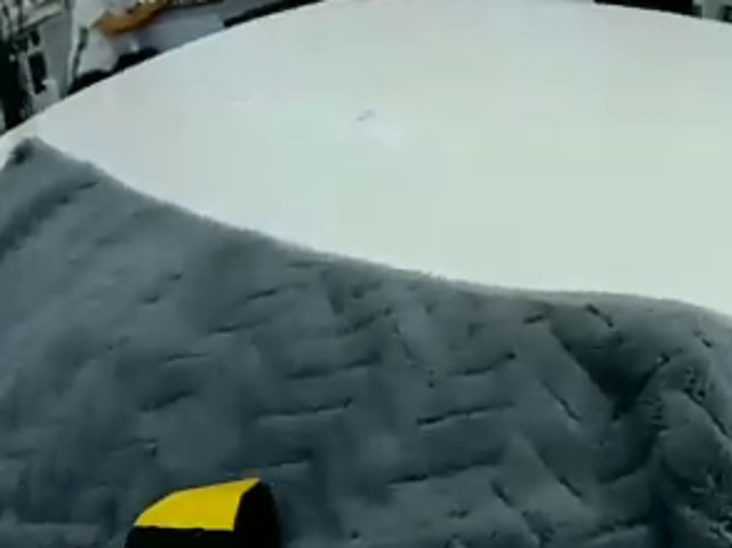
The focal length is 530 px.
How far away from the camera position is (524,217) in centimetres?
22.0

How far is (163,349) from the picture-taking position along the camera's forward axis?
0.187 meters

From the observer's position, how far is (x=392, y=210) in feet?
0.805

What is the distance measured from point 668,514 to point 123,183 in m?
0.375

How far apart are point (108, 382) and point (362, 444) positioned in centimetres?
10.4

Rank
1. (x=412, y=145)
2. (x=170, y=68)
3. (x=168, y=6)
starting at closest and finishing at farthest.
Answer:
(x=412, y=145) → (x=170, y=68) → (x=168, y=6)

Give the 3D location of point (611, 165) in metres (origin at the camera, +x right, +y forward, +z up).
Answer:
(0.125, 0.248, 0.057)

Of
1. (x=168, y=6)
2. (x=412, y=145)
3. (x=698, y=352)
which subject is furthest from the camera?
(x=168, y=6)

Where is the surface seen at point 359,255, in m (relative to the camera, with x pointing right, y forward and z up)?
(-0.003, 0.220, 0.008)

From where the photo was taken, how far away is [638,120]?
0.968 feet

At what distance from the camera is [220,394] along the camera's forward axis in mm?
162

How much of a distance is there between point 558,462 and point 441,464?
0.029 meters

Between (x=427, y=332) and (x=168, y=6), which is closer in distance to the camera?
(x=427, y=332)

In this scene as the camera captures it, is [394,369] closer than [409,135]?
Yes

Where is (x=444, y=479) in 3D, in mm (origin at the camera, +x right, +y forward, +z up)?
(16, 120, -49)

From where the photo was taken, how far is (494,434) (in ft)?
0.420

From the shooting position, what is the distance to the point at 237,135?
38.3 cm

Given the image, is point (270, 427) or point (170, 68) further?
point (170, 68)

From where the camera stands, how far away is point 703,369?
0.114 m

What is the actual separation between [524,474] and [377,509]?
0.119 feet

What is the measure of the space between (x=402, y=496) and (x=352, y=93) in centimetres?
36.1

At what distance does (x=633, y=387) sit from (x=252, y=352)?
12.0 centimetres

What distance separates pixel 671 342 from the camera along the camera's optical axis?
0.410 ft
